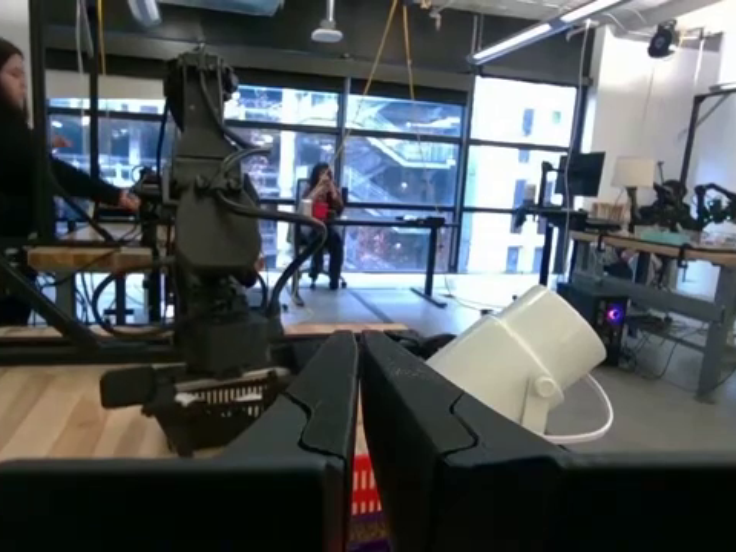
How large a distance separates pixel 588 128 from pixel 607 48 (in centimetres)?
76.6

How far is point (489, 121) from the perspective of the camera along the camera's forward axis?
4998 mm

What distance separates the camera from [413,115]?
4.78 metres

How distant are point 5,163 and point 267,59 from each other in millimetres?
3137

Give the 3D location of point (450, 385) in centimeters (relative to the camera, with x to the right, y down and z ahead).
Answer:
(1.3, 1.7, 8.0)

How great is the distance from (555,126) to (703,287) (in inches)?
91.76

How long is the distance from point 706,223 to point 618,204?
52.4 cm

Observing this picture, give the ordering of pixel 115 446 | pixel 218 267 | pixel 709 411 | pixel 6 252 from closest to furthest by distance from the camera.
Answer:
pixel 218 267, pixel 115 446, pixel 6 252, pixel 709 411

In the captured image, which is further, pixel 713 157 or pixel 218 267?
pixel 713 157

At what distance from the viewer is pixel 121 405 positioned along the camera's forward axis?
0.35 m

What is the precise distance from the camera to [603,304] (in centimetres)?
335.4

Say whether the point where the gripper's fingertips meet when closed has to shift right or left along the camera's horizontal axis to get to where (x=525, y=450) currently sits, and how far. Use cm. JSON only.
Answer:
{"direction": "right", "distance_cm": 1.9}

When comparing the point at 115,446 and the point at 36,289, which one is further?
the point at 36,289

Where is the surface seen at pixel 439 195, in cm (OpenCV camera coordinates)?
(68.1, -78.7, 495.4)

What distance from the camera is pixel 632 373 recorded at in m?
3.41

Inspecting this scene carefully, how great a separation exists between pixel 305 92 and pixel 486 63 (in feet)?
5.91

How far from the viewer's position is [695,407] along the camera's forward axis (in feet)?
9.72

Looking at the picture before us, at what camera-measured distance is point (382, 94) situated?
4672mm

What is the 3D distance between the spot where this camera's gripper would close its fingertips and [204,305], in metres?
0.30

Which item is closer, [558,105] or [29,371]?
[29,371]

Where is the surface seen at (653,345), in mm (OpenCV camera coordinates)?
(2002, 491, 3708)

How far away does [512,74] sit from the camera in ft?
16.39

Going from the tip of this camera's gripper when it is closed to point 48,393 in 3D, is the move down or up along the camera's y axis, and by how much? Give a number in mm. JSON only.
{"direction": "down", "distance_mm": 126}

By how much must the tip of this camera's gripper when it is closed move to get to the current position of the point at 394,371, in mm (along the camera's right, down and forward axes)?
(5, -1, -24)

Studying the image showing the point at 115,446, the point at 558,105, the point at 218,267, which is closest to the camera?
the point at 218,267

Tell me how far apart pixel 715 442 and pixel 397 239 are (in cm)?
288.0

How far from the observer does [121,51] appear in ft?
13.18
